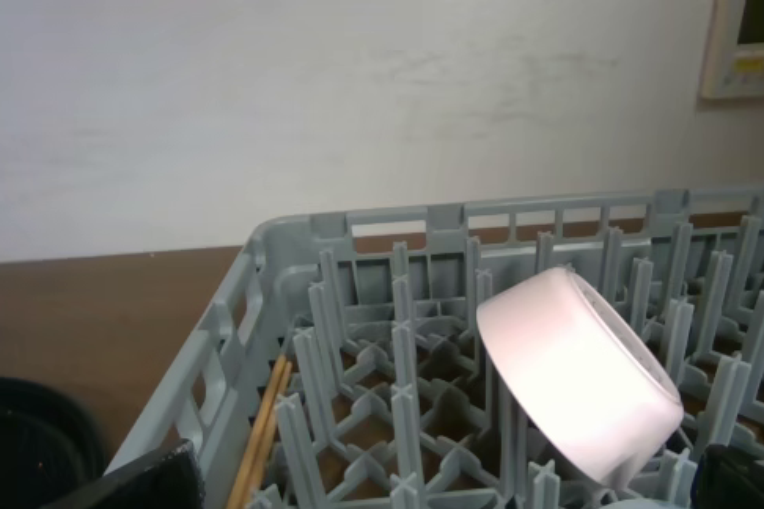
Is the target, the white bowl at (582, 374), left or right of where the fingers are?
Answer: right
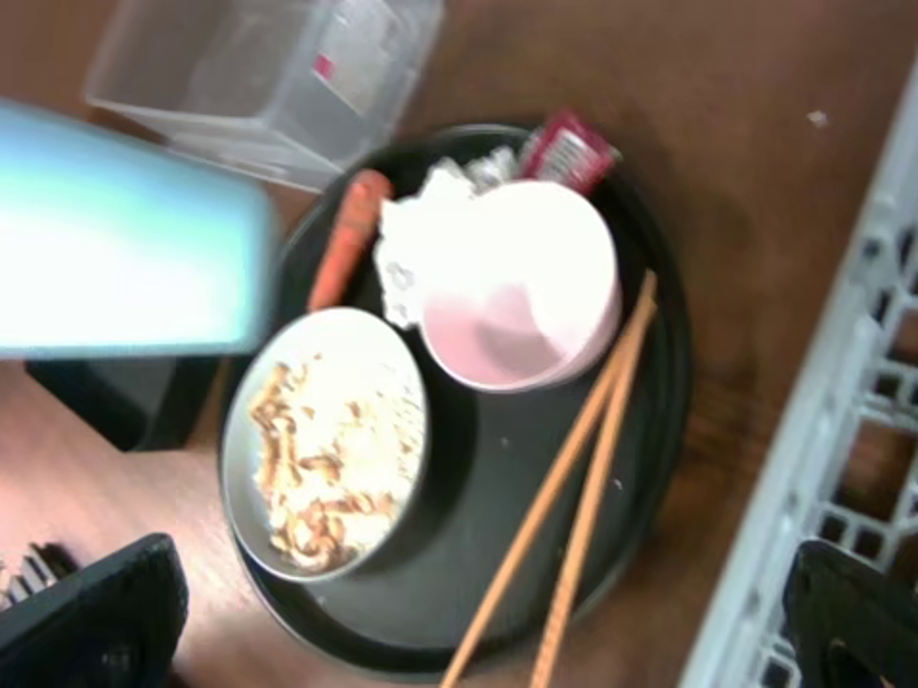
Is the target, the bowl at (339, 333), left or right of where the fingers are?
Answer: left
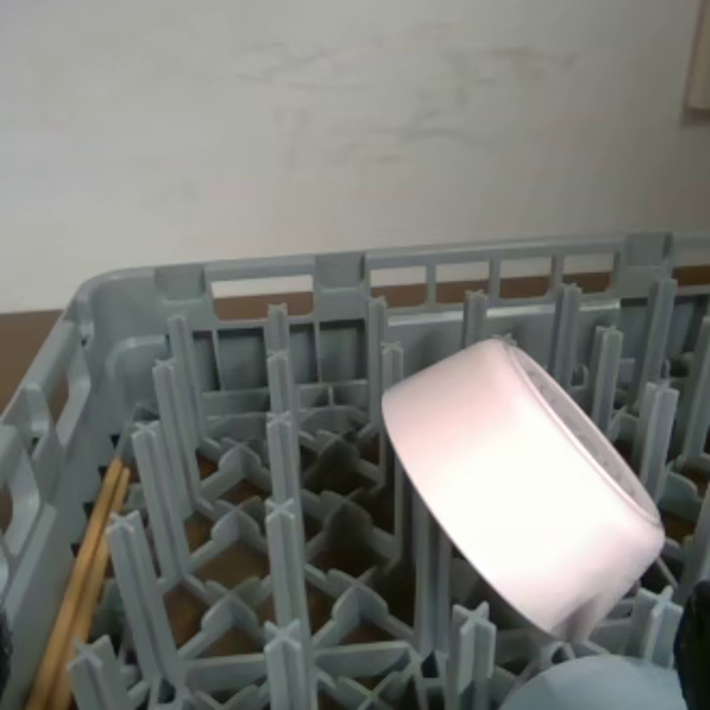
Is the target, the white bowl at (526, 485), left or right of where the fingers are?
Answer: right
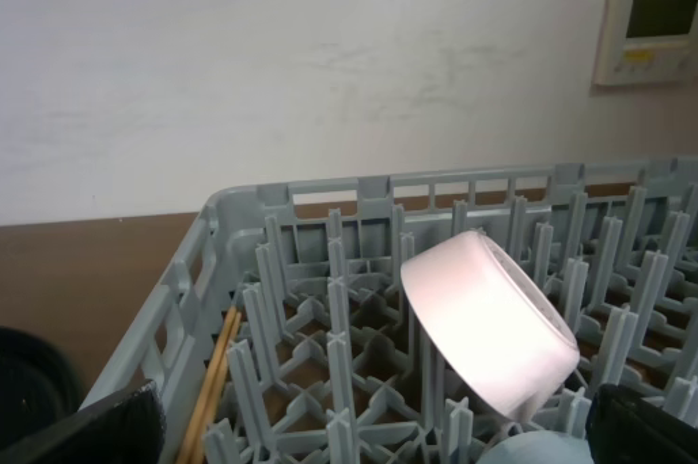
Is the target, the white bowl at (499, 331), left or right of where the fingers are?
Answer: right
